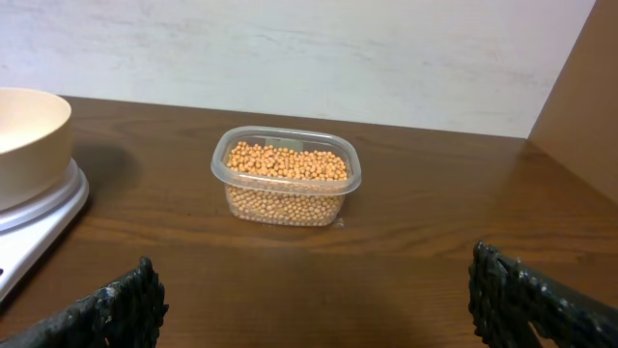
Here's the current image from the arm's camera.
camera range to the point at (x=42, y=205) (mm) ... 288
closer to camera (the point at (x=106, y=73) vs the point at (x=451, y=281)) ... point at (x=451, y=281)
the point at (x=42, y=205) / the point at (x=433, y=177) distance (mm) ... 482
camera-to-point at (x=106, y=318) distance (mm) ... 69
